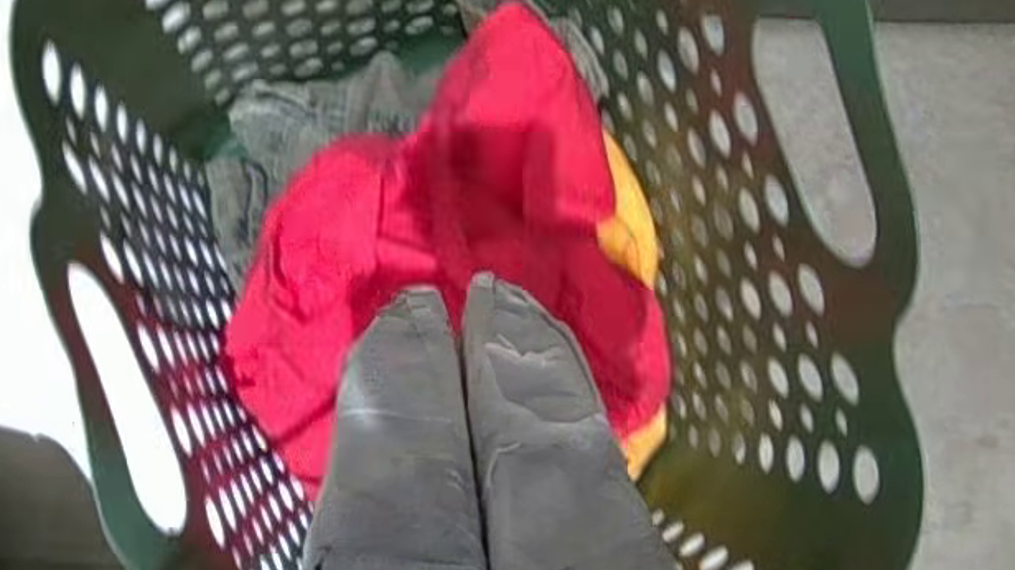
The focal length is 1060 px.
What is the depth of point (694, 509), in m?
0.570
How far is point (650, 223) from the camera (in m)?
0.590
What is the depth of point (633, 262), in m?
0.576
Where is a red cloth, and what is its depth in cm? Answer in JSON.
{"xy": [440, 205], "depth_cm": 50.5}
